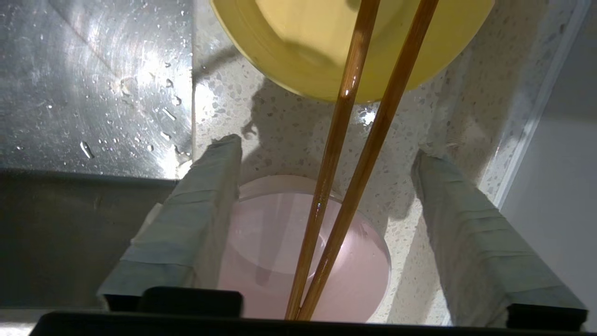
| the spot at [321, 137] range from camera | 19 cm |
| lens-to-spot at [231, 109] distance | 18 cm |
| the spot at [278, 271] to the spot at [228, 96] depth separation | 4 cm |
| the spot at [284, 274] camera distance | 22 cm |
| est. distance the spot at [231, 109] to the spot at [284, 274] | 12 cm |
